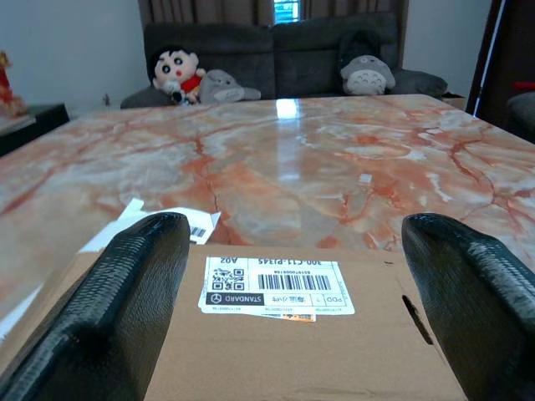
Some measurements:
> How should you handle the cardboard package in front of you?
Grip gently, without crushing it.
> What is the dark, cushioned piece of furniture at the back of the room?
A sofa.
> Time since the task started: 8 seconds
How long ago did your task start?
My task started 8 seconds ago.
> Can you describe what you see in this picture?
A cardboard box with a white barcode label sits between my two black gripper fingers at a shiny orange and white marbled table, with a dark sofa holding plush toys in the background.
